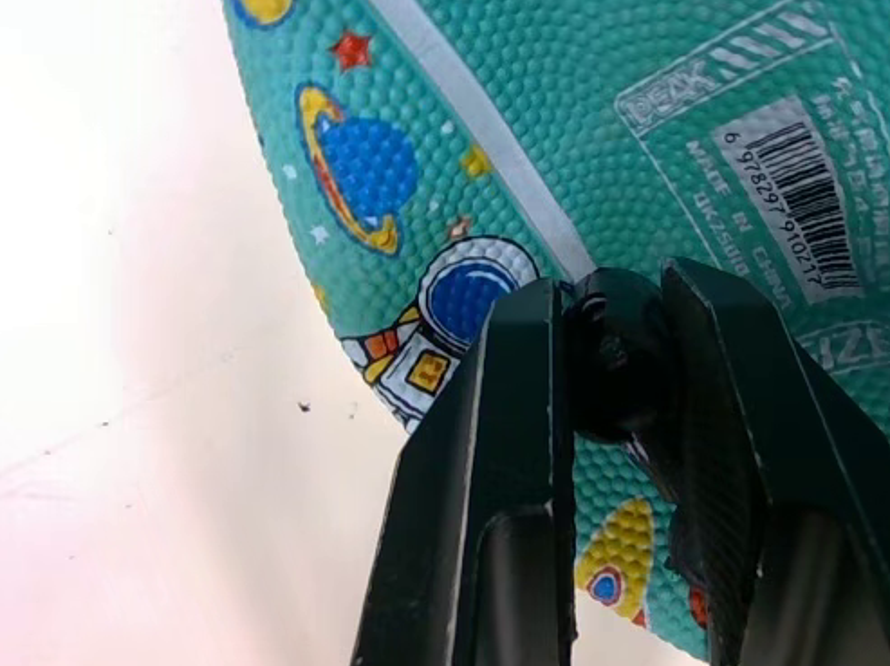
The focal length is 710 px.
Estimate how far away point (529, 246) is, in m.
0.102
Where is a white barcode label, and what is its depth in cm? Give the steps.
Location: (777, 148)
Opposite edges: (752, 112), (857, 295)
Size in the image = √((857 - 752)² + (295 - 112)²) = 211 px
Physical size ≈ 2.9 cm
Distance = focal length × physical size / size in the image = 710 × 2.9 / 211 = 9.8 cm
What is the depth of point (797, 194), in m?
0.091
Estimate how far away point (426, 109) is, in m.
0.093
